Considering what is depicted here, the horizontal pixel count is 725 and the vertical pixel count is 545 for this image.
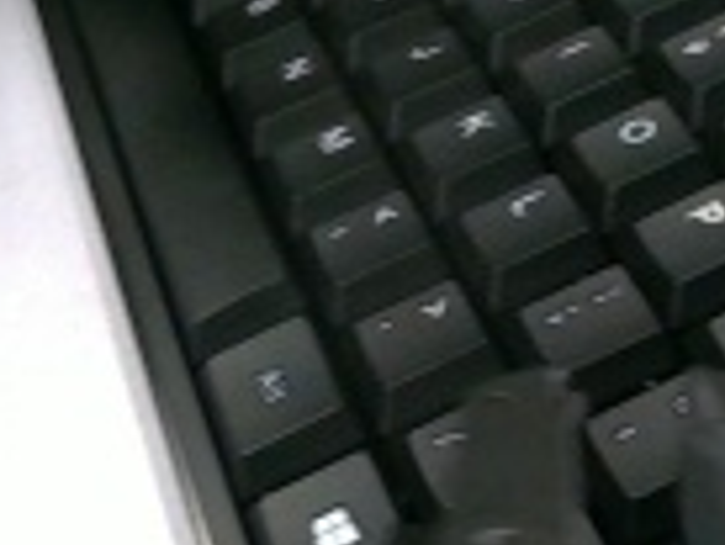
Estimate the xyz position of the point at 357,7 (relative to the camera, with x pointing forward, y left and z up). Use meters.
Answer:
(0.192, 0.000, 0.042)

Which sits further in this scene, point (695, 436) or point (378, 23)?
point (378, 23)

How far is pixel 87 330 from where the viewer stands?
18.7 cm

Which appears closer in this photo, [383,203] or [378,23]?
[383,203]

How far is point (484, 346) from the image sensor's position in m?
0.142

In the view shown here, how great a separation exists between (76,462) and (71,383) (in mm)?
15

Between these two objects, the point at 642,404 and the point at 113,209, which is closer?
the point at 642,404

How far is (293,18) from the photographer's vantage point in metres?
0.195

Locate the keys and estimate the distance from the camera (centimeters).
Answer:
(579, 309), 14.1 centimeters

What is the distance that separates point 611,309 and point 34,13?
13.6cm

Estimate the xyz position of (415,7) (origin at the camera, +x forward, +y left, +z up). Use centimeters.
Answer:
(18.8, -0.9, 4.2)

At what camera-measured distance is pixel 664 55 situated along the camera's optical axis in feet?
0.541

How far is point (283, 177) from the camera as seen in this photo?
17.2 centimetres

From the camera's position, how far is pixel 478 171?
0.529 feet

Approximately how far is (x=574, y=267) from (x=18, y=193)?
0.110m

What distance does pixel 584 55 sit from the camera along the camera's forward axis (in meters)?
0.169

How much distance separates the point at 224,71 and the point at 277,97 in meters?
0.015

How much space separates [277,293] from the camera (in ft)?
0.520
